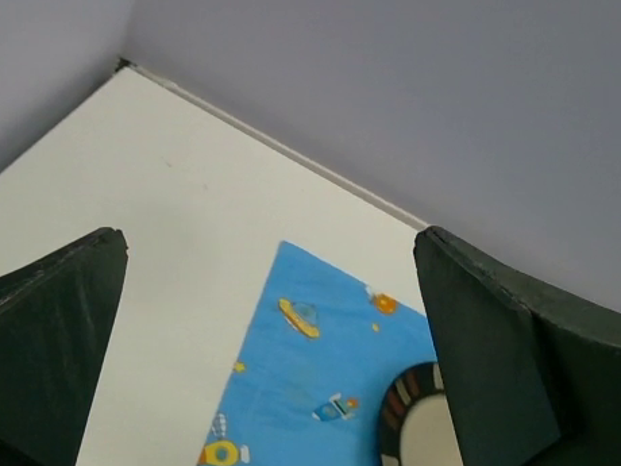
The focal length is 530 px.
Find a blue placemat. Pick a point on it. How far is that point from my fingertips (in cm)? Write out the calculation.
Where the fingertips would meet: pixel (270, 238), depth: about 14.9 cm
Blue placemat: pixel (328, 342), depth: about 55.8 cm
Ahead = object depth - fingertip depth = 55.8 - 14.9 = 40.9 cm
Right of the fingertips: about 4.5 cm
Down from the fingertips: about 15.5 cm
Straight-line distance = sqrt(ahead^2 + right^2 + down^2) = sqrt(40.9^2 + 4.5^2 + 15.5^2) = 44.0 cm
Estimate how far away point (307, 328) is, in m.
0.557
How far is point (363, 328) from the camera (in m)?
0.592
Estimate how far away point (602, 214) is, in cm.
71.8
